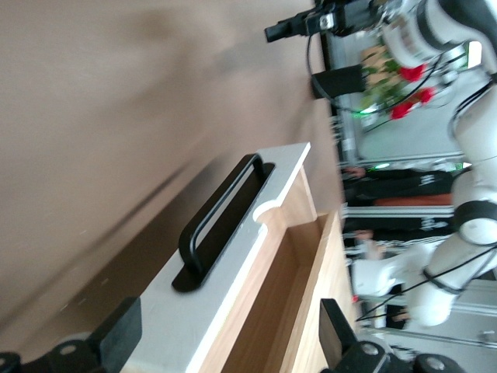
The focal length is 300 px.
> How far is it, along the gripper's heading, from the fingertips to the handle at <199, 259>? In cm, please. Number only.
7.6
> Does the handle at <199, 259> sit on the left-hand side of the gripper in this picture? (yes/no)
Yes.
